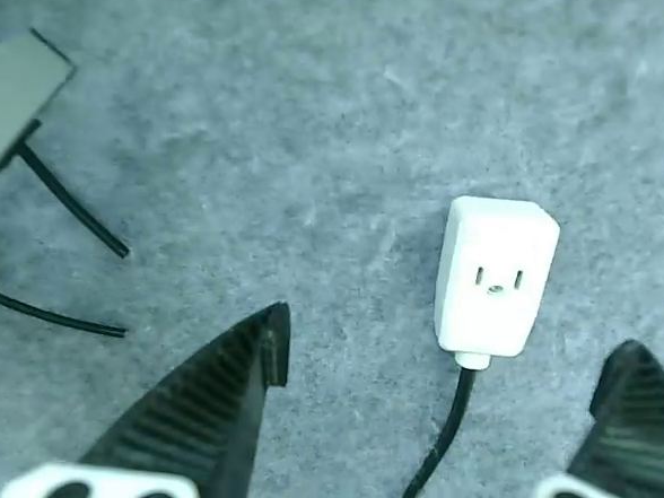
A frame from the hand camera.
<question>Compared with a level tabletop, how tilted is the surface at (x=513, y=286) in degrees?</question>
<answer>0 deg</answer>
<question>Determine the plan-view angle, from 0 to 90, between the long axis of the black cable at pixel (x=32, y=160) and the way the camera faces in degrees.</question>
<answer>40 deg</answer>
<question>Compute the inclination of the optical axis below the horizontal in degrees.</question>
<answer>66 deg</answer>
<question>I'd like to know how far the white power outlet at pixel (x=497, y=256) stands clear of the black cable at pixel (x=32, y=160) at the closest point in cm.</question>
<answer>11 centimeters</answer>
